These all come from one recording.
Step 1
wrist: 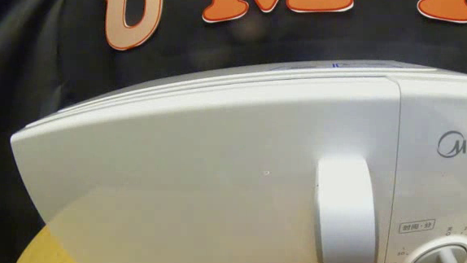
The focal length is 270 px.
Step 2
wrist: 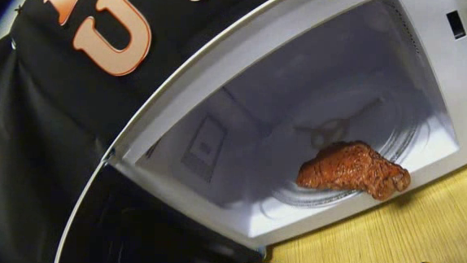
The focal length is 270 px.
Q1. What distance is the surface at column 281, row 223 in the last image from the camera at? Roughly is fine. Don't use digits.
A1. Twenty-nine centimetres

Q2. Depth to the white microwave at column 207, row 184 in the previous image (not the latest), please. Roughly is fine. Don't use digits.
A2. Twelve centimetres

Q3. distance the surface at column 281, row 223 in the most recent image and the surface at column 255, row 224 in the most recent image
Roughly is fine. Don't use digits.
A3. Four centimetres

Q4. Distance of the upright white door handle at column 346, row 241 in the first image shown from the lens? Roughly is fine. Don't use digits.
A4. Eight centimetres

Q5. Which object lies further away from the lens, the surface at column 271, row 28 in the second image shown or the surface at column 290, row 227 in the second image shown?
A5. The surface at column 290, row 227 in the second image shown

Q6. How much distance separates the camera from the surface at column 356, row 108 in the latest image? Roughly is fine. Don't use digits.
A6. Thirty-three centimetres

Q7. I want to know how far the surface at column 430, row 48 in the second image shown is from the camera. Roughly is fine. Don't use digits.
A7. Thirteen centimetres

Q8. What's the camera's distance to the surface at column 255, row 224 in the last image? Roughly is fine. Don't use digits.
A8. Thirty-two centimetres

